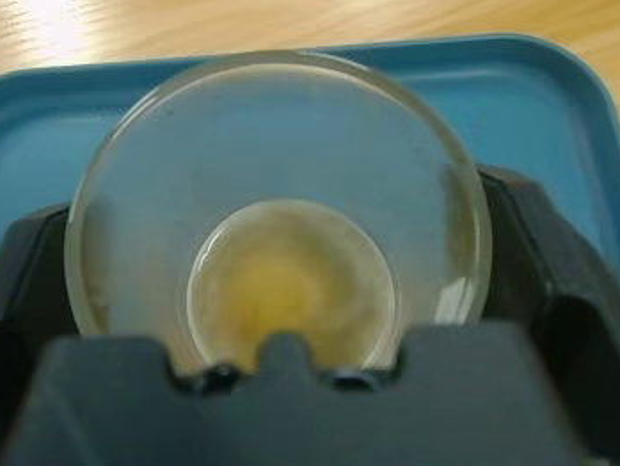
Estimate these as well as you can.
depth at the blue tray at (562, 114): 8 inches
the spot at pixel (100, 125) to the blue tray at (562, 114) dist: 7 inches
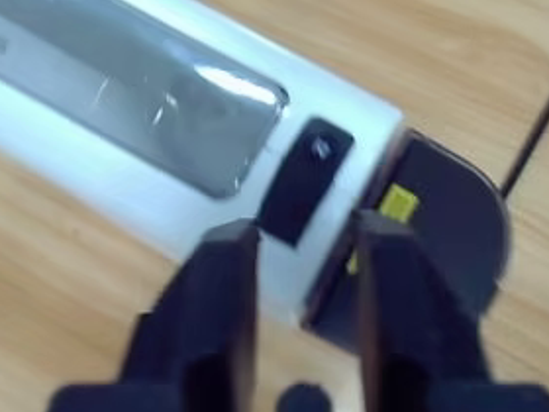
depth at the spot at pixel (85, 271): 17 inches
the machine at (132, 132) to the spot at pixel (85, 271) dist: 10 inches
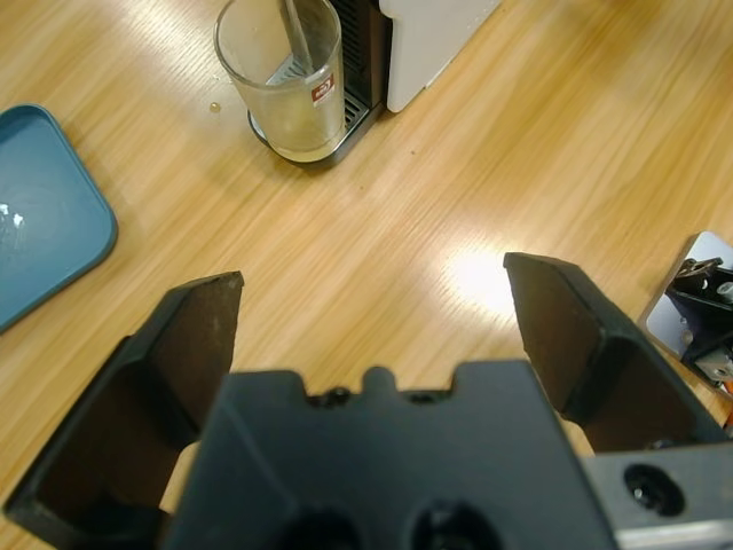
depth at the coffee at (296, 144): 10 inches
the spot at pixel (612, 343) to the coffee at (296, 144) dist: 9 inches
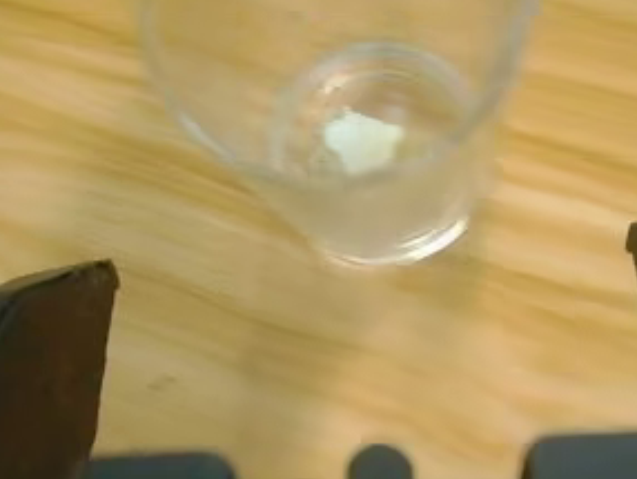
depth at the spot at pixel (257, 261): 8 inches
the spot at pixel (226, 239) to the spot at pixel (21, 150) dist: 3 inches
